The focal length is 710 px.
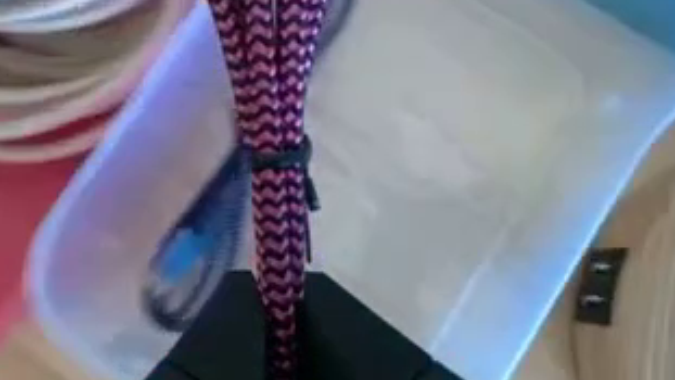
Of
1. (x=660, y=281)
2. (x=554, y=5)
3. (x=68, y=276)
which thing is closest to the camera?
(x=68, y=276)

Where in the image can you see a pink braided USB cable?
(272, 57)

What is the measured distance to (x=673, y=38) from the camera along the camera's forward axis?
0.28m

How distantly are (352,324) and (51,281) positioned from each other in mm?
155

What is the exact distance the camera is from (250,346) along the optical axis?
7.8 centimetres

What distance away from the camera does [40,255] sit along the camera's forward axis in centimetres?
19.9

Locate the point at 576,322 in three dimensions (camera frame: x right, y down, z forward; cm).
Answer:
(8.2, 4.7, 26.5)

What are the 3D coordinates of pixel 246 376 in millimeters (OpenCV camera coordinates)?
(-9, 19, 70)

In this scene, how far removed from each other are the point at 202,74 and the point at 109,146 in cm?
6.6

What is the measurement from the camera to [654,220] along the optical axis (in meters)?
0.26

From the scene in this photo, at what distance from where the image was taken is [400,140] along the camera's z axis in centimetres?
28.0

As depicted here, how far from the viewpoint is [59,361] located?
0.26 metres

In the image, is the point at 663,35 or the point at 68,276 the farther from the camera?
the point at 663,35

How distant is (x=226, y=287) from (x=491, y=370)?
18.2 centimetres

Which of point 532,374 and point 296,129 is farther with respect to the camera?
point 532,374

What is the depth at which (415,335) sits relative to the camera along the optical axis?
0.27m

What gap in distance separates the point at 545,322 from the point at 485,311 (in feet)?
0.07

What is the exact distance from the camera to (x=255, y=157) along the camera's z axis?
92mm
